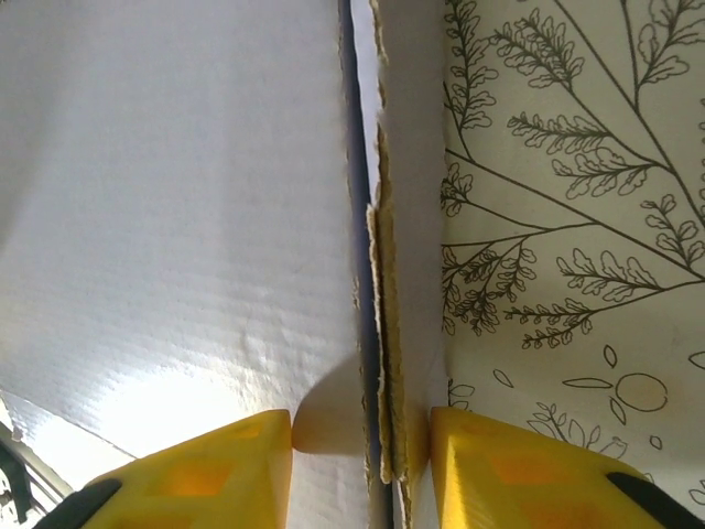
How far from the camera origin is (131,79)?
0.370 feet

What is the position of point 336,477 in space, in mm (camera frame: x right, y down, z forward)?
(-5, 51, 103)

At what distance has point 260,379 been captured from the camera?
10.6cm

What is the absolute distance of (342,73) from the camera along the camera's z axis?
0.251 ft

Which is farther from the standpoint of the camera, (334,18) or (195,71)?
(195,71)

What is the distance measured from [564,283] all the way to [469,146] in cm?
3.5

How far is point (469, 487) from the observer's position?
0.202 feet

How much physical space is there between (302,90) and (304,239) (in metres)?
0.03

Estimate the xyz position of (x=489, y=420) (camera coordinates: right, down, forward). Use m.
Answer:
(0.025, 0.029, 0.081)

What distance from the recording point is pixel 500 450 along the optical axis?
7.1 centimetres

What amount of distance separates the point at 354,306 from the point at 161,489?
0.04m

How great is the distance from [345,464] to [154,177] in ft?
0.29

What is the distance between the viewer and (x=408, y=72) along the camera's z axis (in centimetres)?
7.3

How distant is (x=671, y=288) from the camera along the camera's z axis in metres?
0.08

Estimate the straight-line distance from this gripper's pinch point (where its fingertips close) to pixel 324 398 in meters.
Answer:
0.01

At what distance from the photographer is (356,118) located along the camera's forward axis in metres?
0.08

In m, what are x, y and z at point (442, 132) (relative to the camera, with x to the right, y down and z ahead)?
(0.018, -0.027, 0.089)

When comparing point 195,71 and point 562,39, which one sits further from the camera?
point 195,71

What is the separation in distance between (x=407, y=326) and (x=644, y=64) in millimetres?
61

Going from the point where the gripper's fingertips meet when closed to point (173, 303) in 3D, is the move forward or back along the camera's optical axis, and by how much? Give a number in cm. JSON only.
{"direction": "forward", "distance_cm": 2.6}

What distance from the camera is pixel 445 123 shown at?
91 millimetres

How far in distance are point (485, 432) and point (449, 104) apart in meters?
0.07

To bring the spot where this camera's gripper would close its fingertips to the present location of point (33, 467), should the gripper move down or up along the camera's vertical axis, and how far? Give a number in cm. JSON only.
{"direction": "down", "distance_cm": 11.8}

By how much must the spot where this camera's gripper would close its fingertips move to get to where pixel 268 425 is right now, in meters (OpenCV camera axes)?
(-0.018, -0.005, -0.013)
